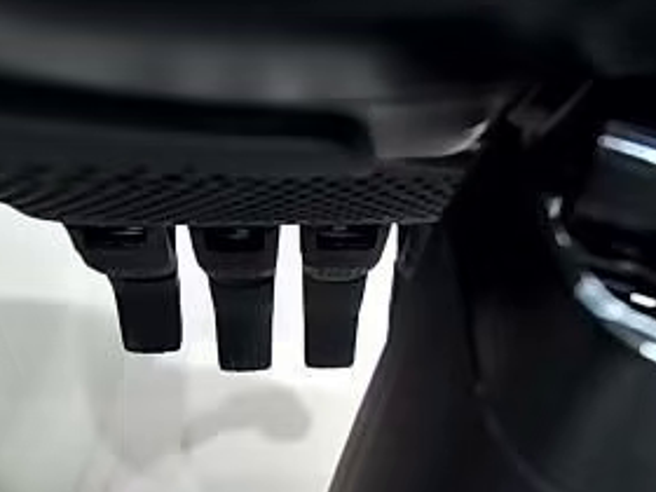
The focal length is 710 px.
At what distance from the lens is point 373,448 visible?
78 mm

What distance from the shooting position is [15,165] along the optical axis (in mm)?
70

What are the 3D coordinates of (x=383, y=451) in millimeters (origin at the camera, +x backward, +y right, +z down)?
(-76, 6, 22)

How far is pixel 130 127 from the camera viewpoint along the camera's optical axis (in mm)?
64

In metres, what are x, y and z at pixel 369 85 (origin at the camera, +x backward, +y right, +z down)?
(-0.065, 0.004, -0.014)

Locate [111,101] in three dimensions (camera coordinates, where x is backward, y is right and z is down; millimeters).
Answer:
(-62, -18, -12)

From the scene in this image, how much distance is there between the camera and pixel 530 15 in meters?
0.059

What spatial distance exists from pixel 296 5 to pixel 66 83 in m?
0.020

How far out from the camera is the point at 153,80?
0.201ft

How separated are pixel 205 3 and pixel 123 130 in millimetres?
14

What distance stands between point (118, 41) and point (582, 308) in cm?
4.3

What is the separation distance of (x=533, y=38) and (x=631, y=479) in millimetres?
37

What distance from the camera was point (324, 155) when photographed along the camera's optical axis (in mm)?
72

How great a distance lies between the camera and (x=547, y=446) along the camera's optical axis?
0.196 ft

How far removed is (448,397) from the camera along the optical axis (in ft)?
0.219

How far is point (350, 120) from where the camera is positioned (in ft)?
0.224

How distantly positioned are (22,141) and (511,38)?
4.4cm
